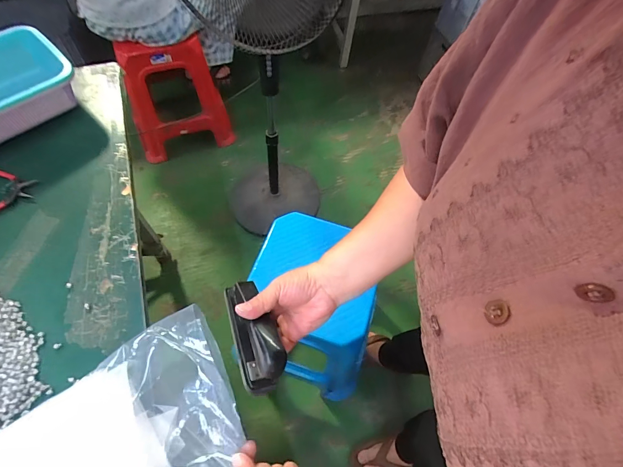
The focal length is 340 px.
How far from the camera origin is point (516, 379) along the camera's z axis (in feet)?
0.52

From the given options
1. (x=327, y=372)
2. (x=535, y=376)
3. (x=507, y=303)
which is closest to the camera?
(x=535, y=376)

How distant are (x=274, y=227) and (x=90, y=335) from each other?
470 millimetres

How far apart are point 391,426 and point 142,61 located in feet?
4.82

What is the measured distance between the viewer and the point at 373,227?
37.2 centimetres

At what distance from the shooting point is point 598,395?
132 millimetres

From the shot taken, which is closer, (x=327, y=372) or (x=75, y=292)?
(x=75, y=292)

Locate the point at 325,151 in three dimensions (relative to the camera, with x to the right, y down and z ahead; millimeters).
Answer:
(68, -393, 1606)

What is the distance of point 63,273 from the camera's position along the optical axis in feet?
1.60

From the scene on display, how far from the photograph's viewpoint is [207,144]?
1518mm

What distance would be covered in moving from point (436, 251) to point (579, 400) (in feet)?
0.34

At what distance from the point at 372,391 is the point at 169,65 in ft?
4.31

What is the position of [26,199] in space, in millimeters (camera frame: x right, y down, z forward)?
(-461, -55, 537)

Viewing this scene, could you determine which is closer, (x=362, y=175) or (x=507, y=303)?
(x=507, y=303)

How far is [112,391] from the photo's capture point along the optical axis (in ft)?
1.26

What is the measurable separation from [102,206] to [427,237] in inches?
20.76

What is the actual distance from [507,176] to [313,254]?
2.138ft

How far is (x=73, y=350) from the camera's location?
1.452 ft

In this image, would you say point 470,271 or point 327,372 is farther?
point 327,372

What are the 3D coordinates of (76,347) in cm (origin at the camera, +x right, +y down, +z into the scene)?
(-31.3, 15.2, 44.5)

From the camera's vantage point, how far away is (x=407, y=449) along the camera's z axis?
0.93 m

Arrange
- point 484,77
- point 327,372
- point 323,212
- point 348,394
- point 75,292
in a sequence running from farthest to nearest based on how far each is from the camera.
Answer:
1. point 323,212
2. point 348,394
3. point 327,372
4. point 75,292
5. point 484,77

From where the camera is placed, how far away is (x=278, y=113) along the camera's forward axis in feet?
5.51
